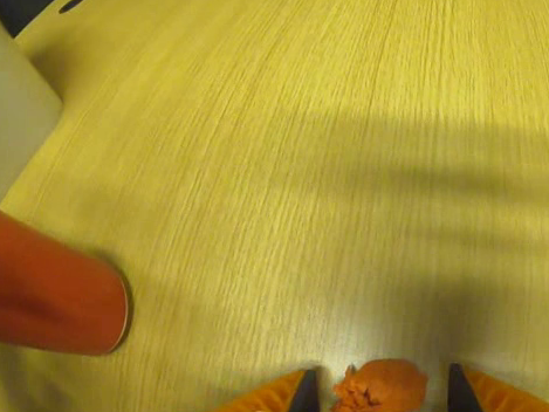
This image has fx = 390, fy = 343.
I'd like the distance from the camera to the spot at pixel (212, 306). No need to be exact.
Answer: 176 mm
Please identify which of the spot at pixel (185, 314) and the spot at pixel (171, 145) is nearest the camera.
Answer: The spot at pixel (185, 314)
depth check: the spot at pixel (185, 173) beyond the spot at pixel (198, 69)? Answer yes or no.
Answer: No
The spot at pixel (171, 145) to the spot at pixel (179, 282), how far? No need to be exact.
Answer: 95 mm
